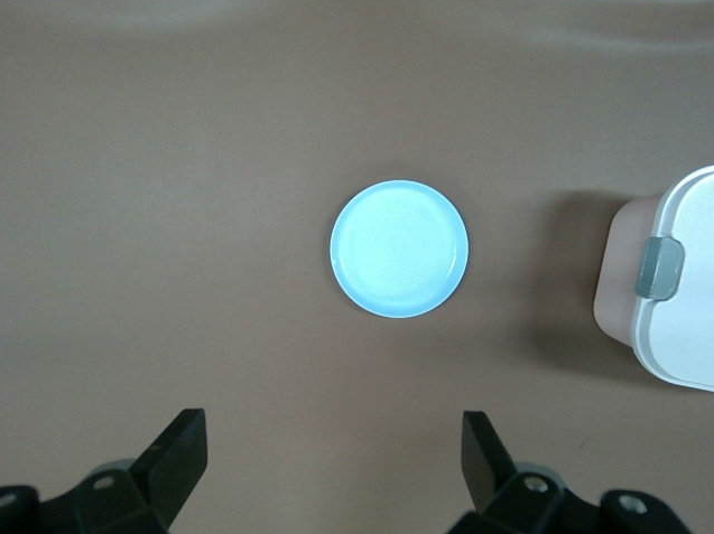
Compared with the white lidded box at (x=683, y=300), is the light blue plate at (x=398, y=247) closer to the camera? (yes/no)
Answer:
no
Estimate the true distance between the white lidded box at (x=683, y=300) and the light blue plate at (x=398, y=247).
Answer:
about 13.0 inches
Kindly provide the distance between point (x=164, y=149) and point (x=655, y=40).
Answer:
about 26.9 inches
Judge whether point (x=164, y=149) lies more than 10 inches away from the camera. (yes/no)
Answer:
yes
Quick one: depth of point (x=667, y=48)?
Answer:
about 22.9 inches
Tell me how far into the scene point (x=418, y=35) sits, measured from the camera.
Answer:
about 23.0 inches
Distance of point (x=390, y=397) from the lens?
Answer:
about 24.4 inches
